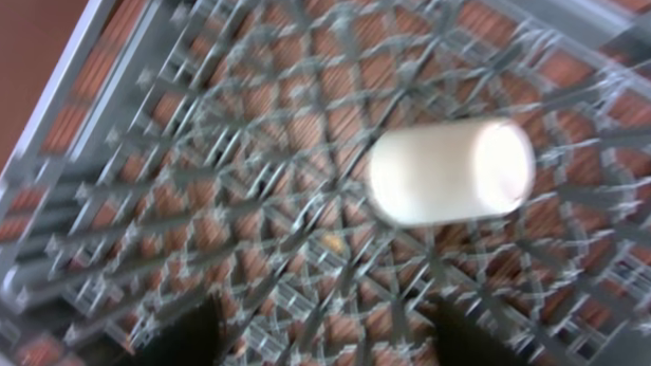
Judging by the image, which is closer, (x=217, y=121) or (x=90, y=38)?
(x=90, y=38)

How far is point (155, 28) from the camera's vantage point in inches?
11.36

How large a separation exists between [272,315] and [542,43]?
1.114 feet

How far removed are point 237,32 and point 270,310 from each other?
0.268 metres

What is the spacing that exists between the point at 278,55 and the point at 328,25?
2.07 inches

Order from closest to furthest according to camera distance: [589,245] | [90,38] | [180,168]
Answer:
[90,38] → [589,245] → [180,168]

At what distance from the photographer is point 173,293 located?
13.98 inches

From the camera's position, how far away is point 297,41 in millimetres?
316

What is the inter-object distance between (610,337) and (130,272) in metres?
0.443

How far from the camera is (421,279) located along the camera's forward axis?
0.309m

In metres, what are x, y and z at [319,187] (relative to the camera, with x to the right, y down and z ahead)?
(-0.005, 0.004, 0.315)

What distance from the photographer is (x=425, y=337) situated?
312mm

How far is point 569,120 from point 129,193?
414mm

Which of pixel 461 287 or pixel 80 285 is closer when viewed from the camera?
pixel 461 287

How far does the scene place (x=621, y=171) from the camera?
10.04 inches

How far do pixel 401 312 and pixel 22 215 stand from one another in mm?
358

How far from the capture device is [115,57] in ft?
0.907

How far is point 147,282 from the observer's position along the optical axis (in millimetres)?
358

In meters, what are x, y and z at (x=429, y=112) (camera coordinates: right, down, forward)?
(0.091, -0.062, 0.300)

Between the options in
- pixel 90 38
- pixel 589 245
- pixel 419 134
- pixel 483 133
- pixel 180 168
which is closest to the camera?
pixel 483 133

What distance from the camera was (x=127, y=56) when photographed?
0.283 meters

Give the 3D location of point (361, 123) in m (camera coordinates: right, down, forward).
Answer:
(0.033, -0.054, 0.311)

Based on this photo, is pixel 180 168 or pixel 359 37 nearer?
pixel 359 37
